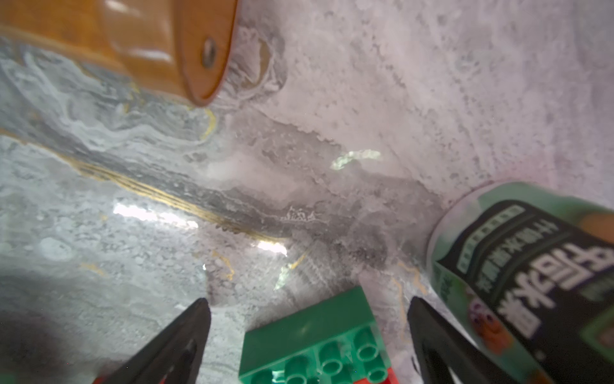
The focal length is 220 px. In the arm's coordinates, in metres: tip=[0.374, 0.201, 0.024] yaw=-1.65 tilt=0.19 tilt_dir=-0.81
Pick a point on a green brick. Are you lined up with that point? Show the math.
Green brick: pixel (316, 339)
Where the gripper would land: (306, 292)
Error right in the image ≈ 0.003 m
Error up in the image ≈ -0.011 m
Image right, in the arm's axes = (cos(yaw), sin(yaw)) = (cos(-1.65), sin(-1.65)) = (-0.079, -0.997)
Image up, in the arm's axes = (-sin(yaw), cos(yaw)) = (0.997, -0.079)
Move = error right × image right + error up × image up = 0.003 × (-0.079, -0.997) + (-0.011) × (0.997, -0.079) = (-0.011, -0.002) m
Target = tip + move = (0.374, 0.201) + (-0.011, -0.002) = (0.363, 0.199) m
Length of the move = √((-0.011)² + (-0.002)²) = 0.011 m
Lined up (within 0.02 m)? 0.011 < 0.02, so yes
